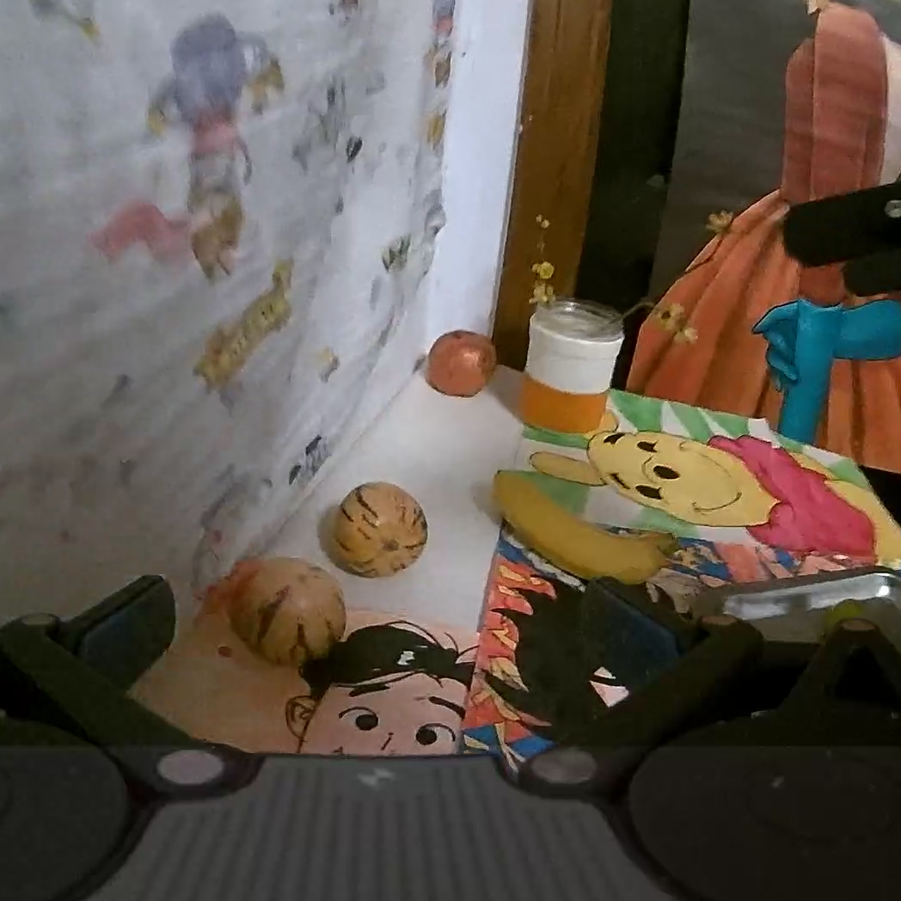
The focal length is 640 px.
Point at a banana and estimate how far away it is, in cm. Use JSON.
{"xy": [573, 532], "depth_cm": 37.1}
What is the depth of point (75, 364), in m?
0.150
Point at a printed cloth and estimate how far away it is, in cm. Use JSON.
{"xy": [72, 218], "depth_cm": 13.5}
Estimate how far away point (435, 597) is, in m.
0.346
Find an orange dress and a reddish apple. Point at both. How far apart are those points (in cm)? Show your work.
Orange dress: at (896, 401), depth ≈ 70.2 cm
Reddish apple: at (458, 361), depth ≈ 58.0 cm
Gap across the image ≈ 68.0 cm
Depth gap = 70.2 − 58.0 = 12.2 cm
Straight-line distance = √(gap across the image² + depth gap²) = √(68.0² + 12.2²) = 69.1 cm
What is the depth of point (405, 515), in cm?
34.7
